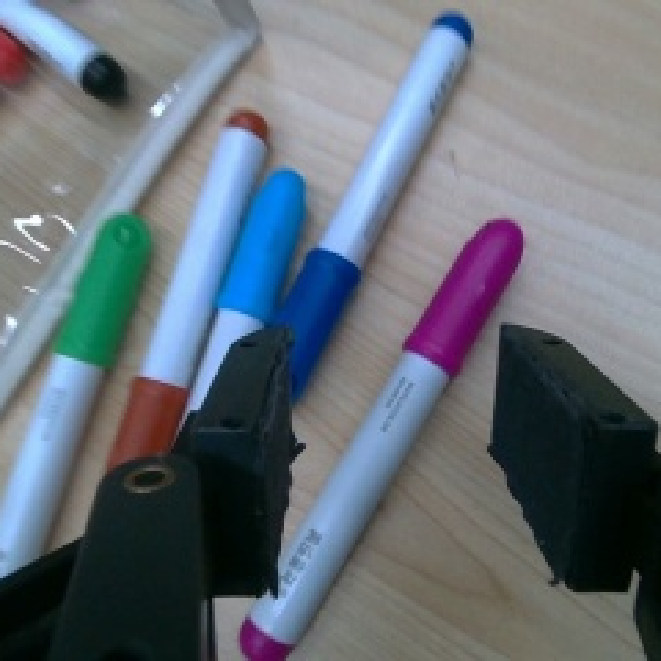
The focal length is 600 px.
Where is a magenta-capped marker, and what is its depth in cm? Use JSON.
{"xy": [444, 337], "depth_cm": 16.2}
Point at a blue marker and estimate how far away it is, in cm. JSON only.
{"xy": [334, 263], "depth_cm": 17.0}
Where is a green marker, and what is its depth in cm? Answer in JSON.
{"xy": [86, 348], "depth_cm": 17.3}
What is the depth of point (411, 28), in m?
0.20
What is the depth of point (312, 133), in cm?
19.7
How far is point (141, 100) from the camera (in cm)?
20.6
